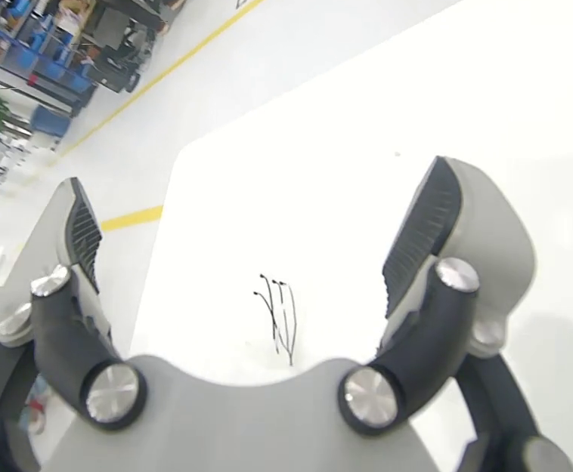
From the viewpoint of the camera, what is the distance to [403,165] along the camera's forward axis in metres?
0.379

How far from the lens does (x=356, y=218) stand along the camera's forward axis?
403 mm

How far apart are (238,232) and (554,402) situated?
14.61 inches

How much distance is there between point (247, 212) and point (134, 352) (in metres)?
0.331

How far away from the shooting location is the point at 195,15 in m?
2.796

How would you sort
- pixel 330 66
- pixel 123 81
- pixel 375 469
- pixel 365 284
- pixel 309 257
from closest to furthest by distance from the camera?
1. pixel 375 469
2. pixel 365 284
3. pixel 309 257
4. pixel 330 66
5. pixel 123 81

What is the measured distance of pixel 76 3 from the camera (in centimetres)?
299.1

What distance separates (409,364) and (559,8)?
1.350ft

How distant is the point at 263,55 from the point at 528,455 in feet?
6.809

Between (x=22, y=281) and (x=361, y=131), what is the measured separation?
1.328 feet

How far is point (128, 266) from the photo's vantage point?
7.144 ft

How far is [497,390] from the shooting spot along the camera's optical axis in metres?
0.088

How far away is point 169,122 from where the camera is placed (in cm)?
245.6

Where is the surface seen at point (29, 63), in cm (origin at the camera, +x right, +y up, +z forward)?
(-372.7, 244.6, 403.6)

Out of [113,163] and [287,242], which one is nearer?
[287,242]

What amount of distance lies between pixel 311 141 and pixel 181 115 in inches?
86.01

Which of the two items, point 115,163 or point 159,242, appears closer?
point 159,242

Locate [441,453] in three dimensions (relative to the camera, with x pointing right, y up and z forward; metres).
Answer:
(0.111, -0.153, 0.313)

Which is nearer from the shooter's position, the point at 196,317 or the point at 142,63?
the point at 196,317

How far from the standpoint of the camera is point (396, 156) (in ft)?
1.269

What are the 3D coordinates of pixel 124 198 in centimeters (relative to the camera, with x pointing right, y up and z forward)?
(-131.1, 30.4, 258.1)

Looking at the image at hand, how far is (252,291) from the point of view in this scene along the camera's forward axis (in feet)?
1.576

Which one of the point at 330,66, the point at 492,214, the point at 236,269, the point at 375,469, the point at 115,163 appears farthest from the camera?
the point at 115,163
